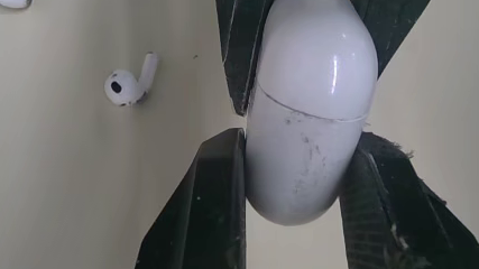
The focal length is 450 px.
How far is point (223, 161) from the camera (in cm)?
7.5
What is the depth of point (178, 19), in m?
0.219
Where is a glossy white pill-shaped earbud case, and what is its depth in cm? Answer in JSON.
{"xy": [310, 98], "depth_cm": 7.2}
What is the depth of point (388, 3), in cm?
9.3
